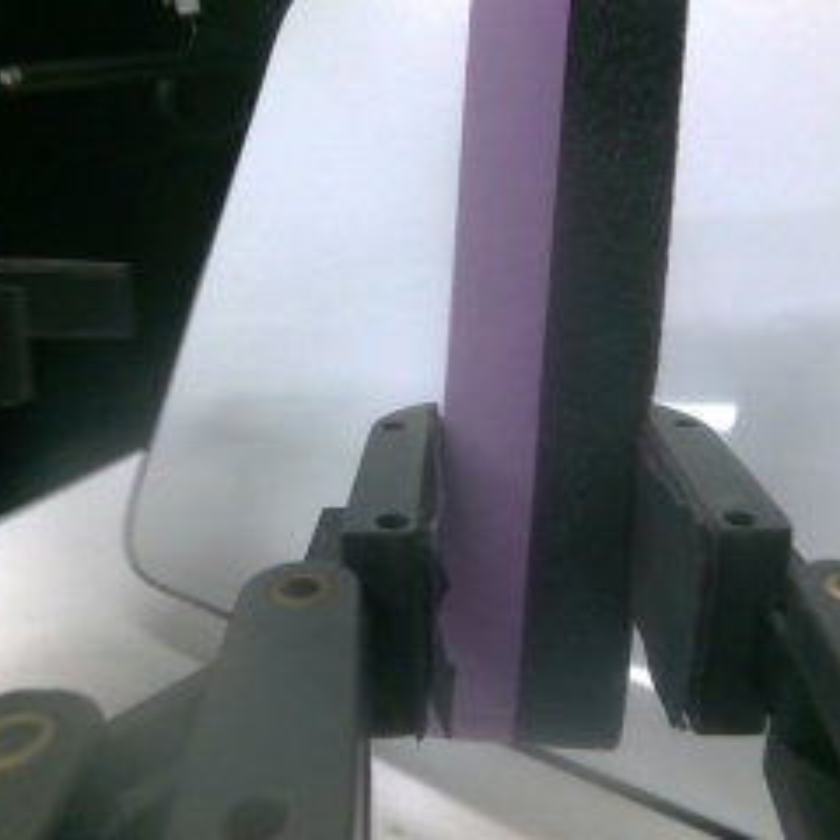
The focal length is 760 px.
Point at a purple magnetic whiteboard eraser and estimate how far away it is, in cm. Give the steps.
Location: (565, 351)
Edges: (449, 362), (655, 376)
Span in the image = sqrt((655 - 449)^2 + (376 - 362)^2) = 206 px
Physical span: about 2.4 cm
Depth = focal length * physical span / span in the image = 760 * 2.4 / 206 = 8.9 cm
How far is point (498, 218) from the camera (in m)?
0.084
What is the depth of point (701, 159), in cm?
20.6
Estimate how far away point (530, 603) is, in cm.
9.1
